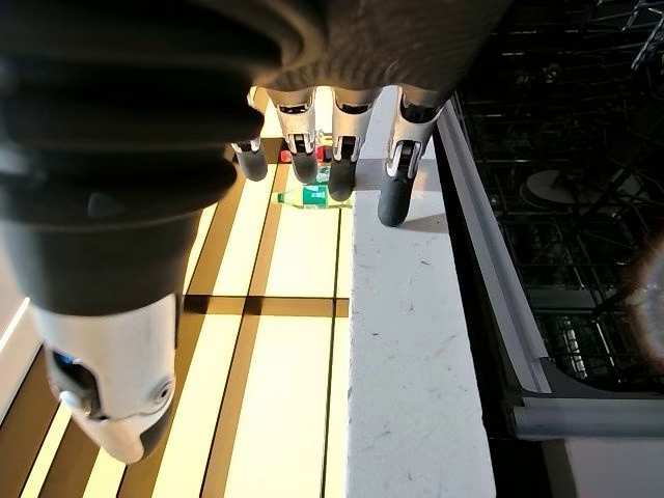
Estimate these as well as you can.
Q1. How far away does the spot at x=165, y=329 sit from the point where this was shot (cm)? Leave out the unit.
A1. 7.1

Q2. which one closer to camera, the spot at x=71, y=452 or the spot at x=123, y=248?
A2. spot at x=123, y=248

Q3. Give me the depth of the spot at x=54, y=312. Give it in cm. Leave out the unit.
A3. 5.8

